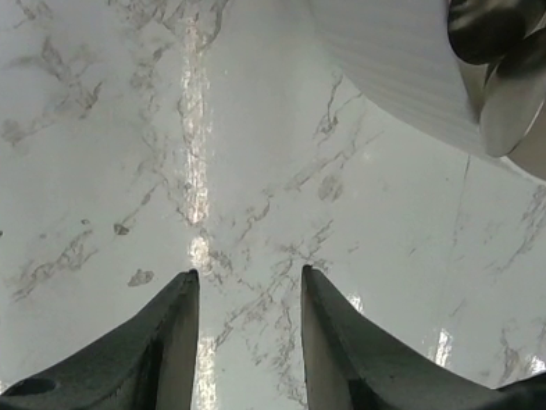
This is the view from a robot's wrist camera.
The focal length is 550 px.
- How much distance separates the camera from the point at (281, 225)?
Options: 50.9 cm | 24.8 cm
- 24.8 cm
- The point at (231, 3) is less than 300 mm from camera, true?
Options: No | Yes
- Yes
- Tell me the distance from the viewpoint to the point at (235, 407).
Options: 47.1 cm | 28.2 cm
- 28.2 cm
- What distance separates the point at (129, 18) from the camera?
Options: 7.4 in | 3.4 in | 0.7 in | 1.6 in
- 7.4 in
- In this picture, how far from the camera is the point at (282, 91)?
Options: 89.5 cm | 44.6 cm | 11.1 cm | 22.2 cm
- 22.2 cm
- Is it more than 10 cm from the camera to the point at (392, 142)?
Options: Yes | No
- Yes
